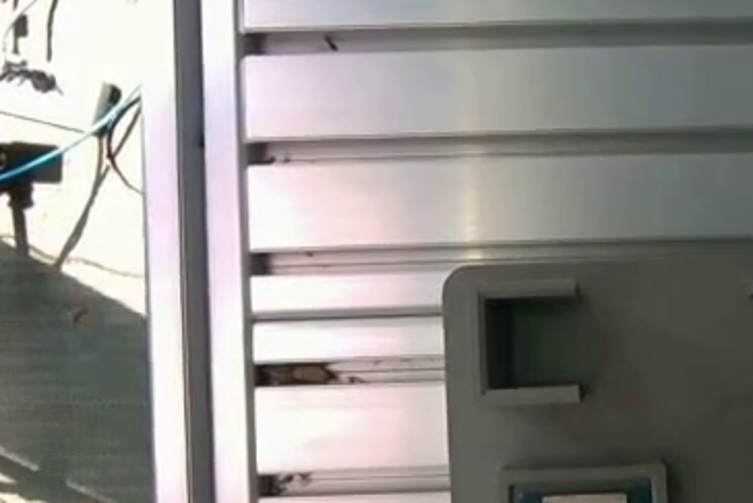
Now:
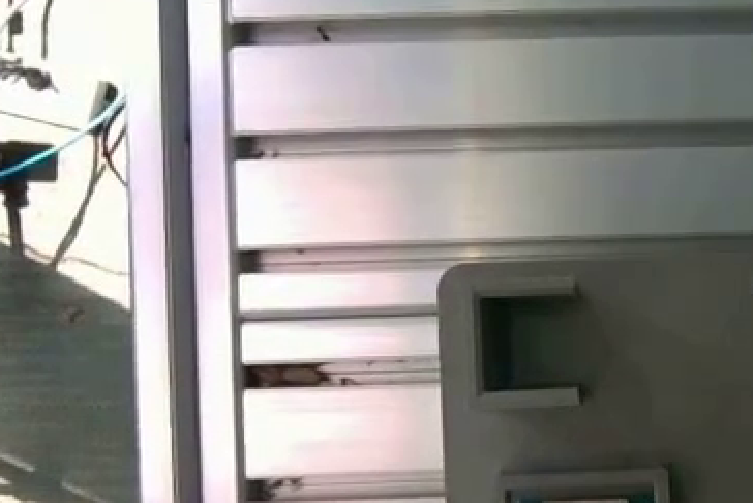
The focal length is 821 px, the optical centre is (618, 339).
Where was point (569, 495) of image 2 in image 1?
[571, 490]
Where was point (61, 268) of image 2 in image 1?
[65, 268]
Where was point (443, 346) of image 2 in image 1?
[448, 346]
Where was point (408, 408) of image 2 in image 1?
[414, 406]
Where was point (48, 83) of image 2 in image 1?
[53, 85]
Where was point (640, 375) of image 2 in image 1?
[638, 374]
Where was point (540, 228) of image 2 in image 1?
[542, 232]
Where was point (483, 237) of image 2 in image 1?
[486, 239]
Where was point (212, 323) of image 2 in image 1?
[224, 323]
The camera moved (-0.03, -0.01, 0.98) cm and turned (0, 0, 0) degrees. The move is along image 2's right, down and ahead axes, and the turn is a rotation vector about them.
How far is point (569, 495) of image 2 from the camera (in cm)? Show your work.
In image 1: (571, 490)
Lens distortion: small
Without the rotation = (571, 490) rotated by (0, 0, 0) degrees = (571, 490)
Shift in y = 490 - 495 = -5 px, too small to triangulate
Depth by eye ≈ 26.8 cm
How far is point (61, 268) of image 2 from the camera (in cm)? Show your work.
In image 1: (65, 268)
Lens distortion: too large to triangulate
Depth by eye ≈ 108.6 cm
